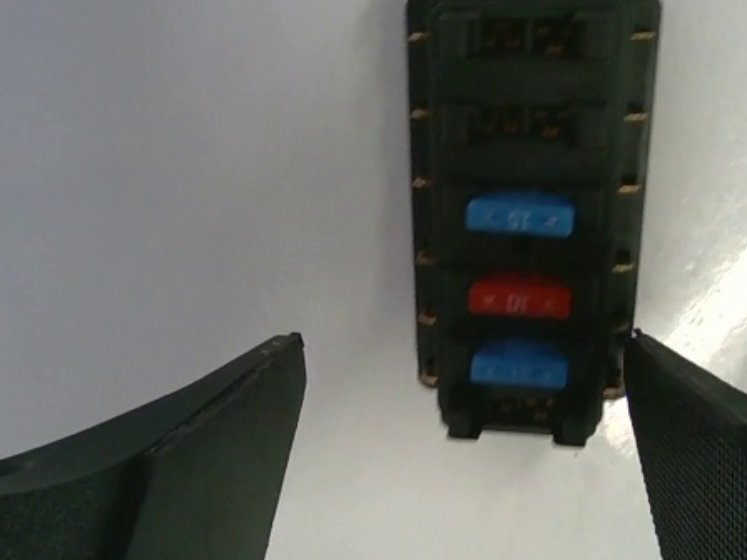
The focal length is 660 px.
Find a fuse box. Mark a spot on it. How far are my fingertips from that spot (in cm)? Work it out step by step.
Where the fingertips would meet: pixel (435, 342), depth ≈ 15.0 cm
Fuse box: pixel (532, 61), depth ≈ 12.7 cm
Forward = object depth - fingertip depth = 12.7 - 15.0 = -2.3 cm
Right of the fingertips ≈ 2.0 cm
Down from the fingertips ≈ -5.7 cm
Straight-line distance = sqrt(forward^2 + right^2 + down^2) = sqrt((-2.3)^2 + 2.0^2 + (-5.7)^2) = 6.5 cm
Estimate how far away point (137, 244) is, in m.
0.17
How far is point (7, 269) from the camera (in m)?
0.18
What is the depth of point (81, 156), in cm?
16.3
